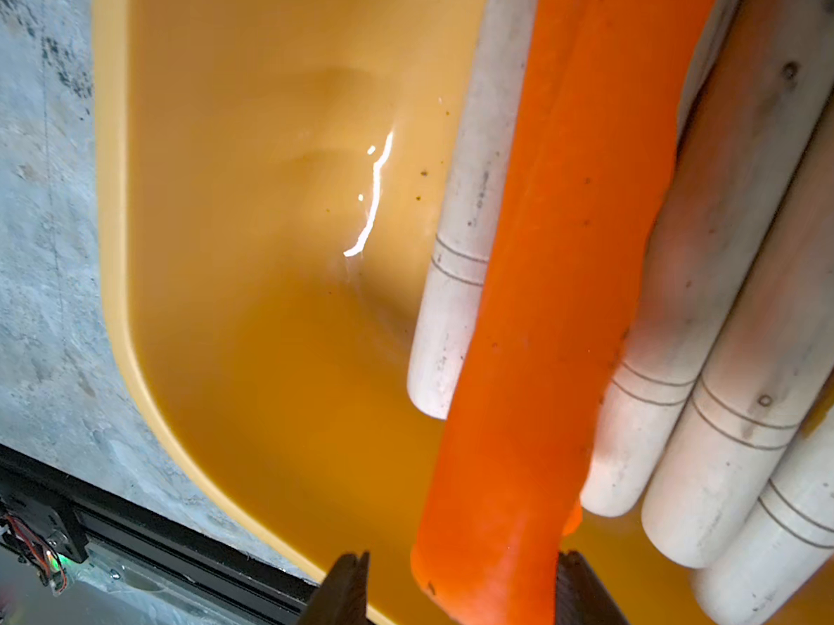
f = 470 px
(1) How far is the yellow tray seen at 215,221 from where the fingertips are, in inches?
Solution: Roughly 3.5 inches
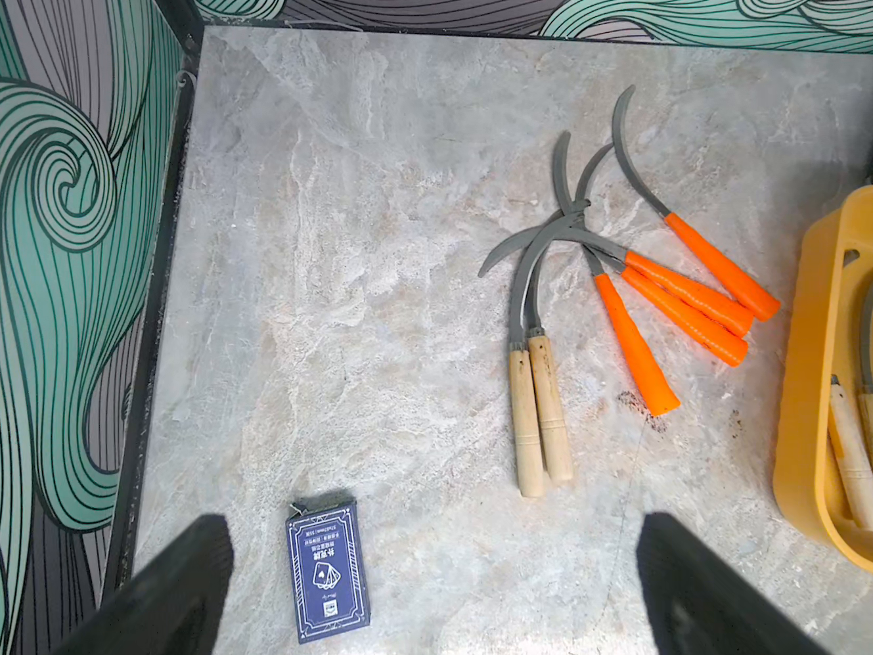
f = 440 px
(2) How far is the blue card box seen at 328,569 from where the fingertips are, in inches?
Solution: Roughly 13.9 inches
